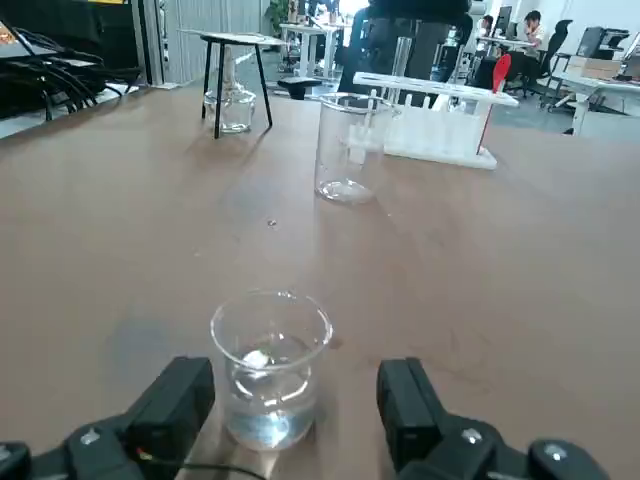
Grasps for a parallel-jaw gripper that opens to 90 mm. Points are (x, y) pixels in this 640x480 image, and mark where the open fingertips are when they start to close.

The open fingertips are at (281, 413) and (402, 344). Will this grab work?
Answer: No

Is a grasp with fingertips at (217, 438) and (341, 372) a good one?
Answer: Yes

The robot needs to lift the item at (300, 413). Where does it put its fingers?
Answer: [[192, 402], [344, 378]]

